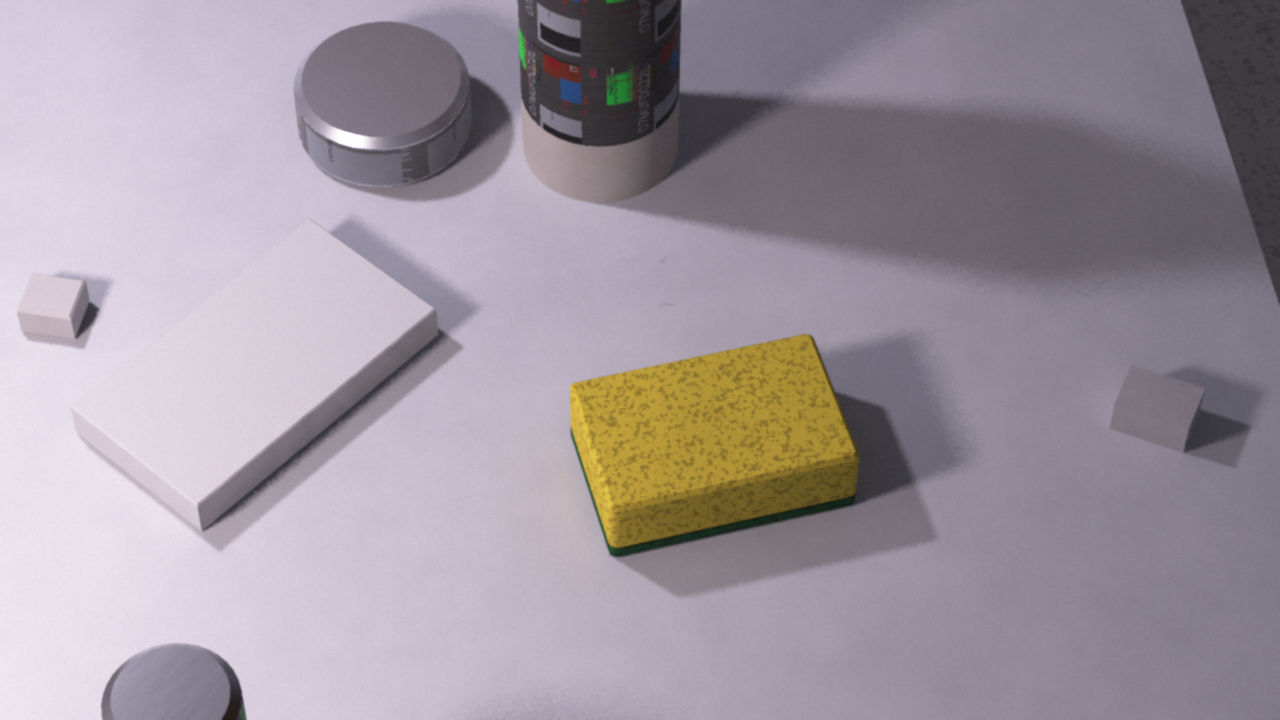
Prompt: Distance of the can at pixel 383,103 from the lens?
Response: Approx. 1.52 m.

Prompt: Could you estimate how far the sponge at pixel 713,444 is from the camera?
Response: Approx. 1.39 m.

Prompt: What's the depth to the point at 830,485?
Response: Approx. 1.40 m.

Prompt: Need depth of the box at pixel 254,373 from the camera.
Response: Approx. 1.43 m.

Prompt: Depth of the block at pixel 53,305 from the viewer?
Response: Approx. 1.46 m.

